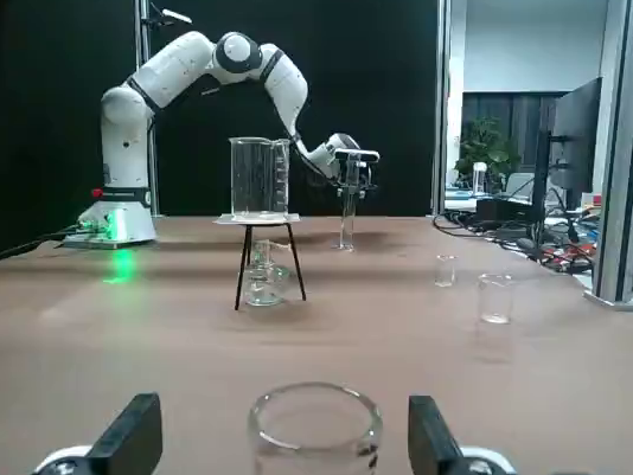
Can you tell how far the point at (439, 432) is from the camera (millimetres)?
Looks like 115 mm.
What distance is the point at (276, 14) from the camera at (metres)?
Its depth is about 1.739 m.
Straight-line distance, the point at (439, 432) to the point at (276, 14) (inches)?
~73.4 in
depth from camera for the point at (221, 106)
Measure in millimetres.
Looks like 1802 mm.
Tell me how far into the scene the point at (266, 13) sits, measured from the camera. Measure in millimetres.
1739 mm.
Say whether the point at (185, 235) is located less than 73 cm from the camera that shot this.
no
